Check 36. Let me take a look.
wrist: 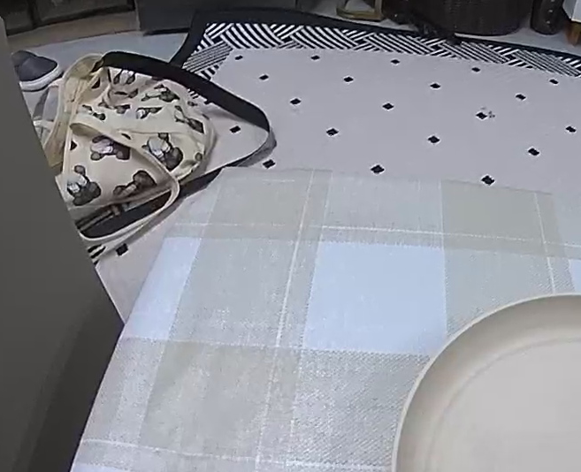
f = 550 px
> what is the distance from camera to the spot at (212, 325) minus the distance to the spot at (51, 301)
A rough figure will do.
-16 centimetres
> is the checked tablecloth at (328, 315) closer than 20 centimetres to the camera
No
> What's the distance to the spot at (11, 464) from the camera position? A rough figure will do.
36 centimetres
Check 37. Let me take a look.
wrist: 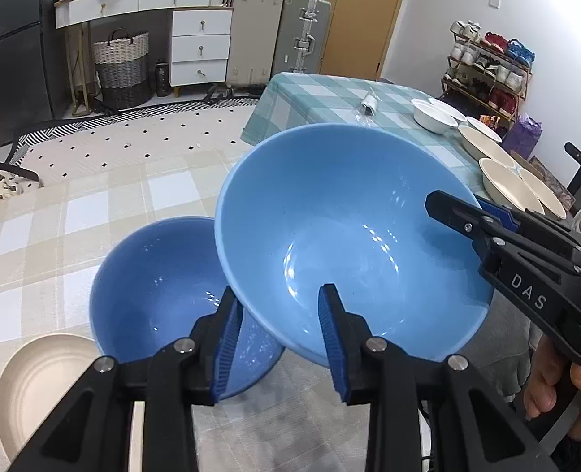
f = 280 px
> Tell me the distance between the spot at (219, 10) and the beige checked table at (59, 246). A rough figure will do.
150 centimetres
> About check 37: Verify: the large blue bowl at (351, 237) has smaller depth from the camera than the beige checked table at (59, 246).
Yes
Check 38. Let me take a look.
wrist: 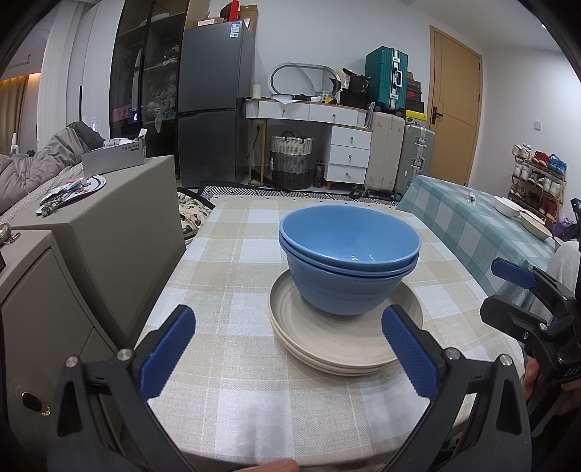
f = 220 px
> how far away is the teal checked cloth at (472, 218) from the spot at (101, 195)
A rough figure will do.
87 centimetres
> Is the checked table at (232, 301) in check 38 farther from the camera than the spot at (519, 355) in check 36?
Yes
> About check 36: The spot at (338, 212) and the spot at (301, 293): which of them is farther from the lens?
The spot at (338, 212)
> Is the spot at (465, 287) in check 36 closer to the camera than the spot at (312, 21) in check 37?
Yes
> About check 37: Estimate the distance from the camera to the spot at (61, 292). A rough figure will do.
25 centimetres
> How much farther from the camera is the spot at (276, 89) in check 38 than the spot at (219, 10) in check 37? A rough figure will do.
62 centimetres
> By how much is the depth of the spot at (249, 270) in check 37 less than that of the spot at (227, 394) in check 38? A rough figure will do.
4 centimetres
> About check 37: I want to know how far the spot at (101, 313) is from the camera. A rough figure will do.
19 centimetres
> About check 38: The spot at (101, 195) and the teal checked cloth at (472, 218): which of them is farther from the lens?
The teal checked cloth at (472, 218)
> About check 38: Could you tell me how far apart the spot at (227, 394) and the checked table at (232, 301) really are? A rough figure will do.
14 centimetres
